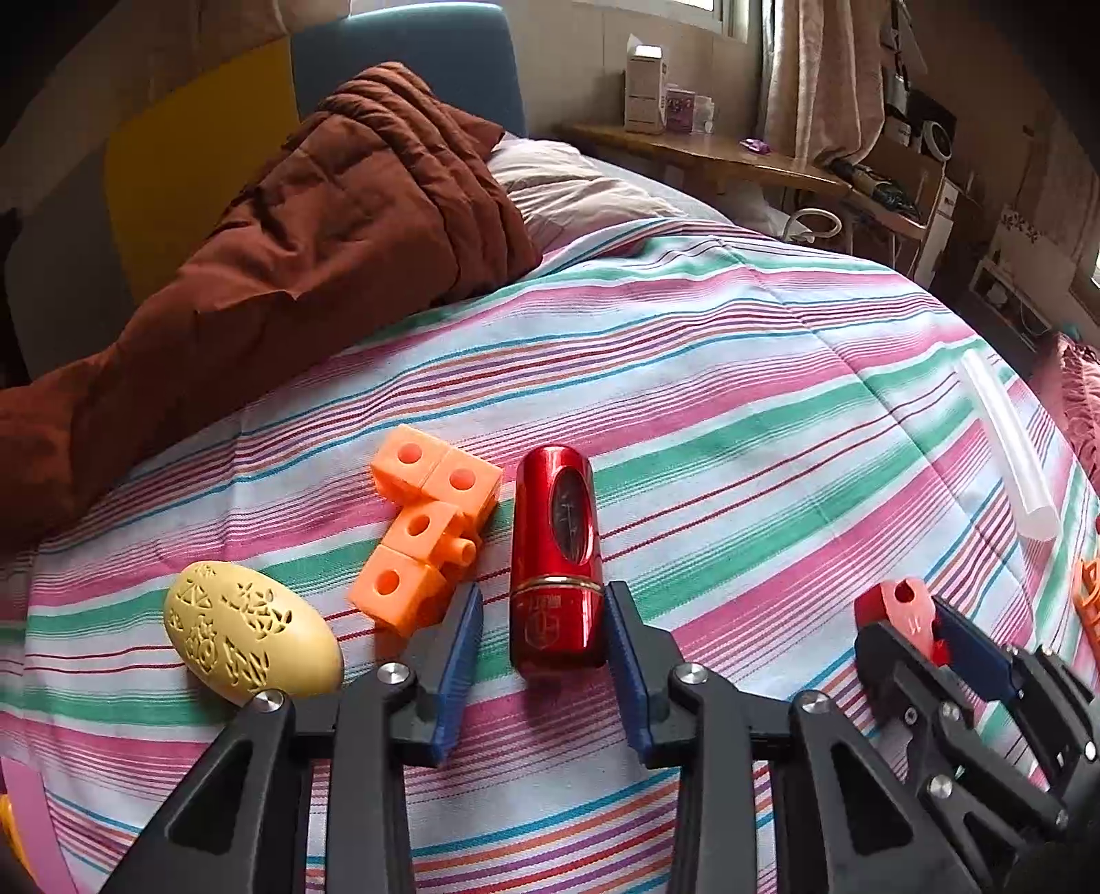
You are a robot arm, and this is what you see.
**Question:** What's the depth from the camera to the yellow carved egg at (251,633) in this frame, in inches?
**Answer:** The camera is 3.6 in from the yellow carved egg at (251,633).

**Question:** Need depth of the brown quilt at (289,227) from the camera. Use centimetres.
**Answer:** Close to 18.7 cm.

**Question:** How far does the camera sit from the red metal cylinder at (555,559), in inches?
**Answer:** I'd say 4.3 in.

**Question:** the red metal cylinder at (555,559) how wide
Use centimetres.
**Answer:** It's about 2.5 cm across.

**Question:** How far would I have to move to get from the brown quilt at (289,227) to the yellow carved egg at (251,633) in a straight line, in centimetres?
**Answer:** Estimated: 22.8 cm.

